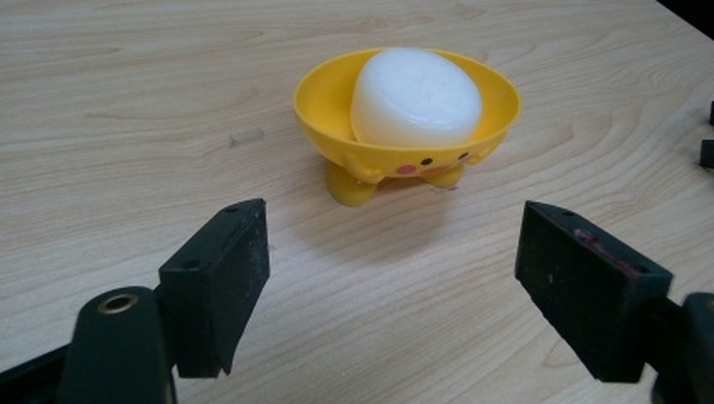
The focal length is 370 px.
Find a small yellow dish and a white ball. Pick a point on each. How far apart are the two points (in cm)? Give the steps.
Small yellow dish: at (362, 164), depth ≈ 17.1 cm
White ball: at (418, 96), depth ≈ 17.3 cm
Gap across the image ≈ 4.2 cm
Depth gap = 17.3 - 17.1 = 0.2 cm
Total distance = sqrt(gap across the image^2 + depth gap^2) = sqrt(4.2^2 + 0.2^2) = 4.2 cm
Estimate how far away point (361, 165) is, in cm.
17.1
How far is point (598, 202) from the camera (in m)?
0.250
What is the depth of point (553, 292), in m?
0.084
